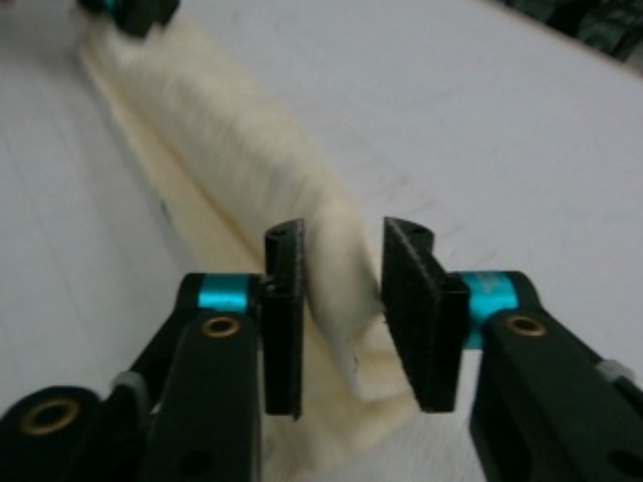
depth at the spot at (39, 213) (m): 0.19
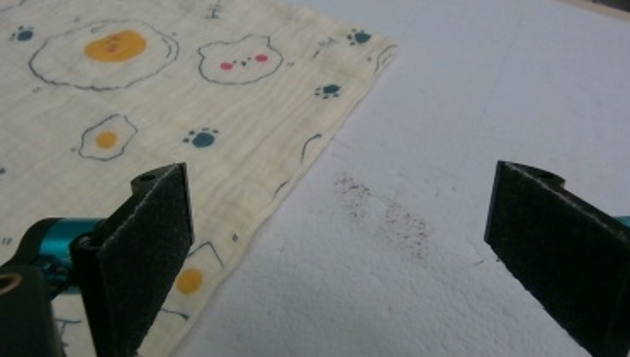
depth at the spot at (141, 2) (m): 0.27
